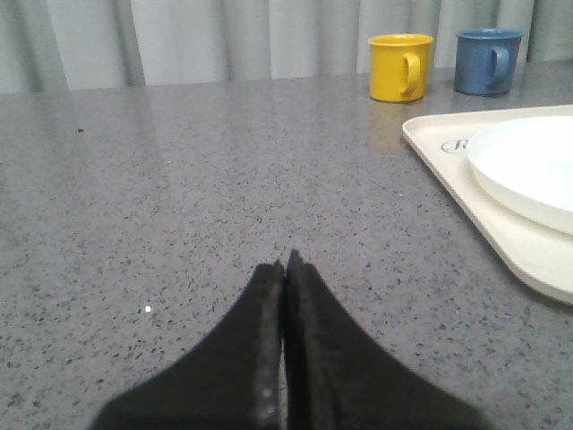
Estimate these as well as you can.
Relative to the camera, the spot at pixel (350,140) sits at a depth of 17.0 inches.
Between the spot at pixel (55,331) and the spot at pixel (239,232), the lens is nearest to the spot at pixel (55,331).
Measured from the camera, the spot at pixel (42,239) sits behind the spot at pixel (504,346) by 3.9 inches.
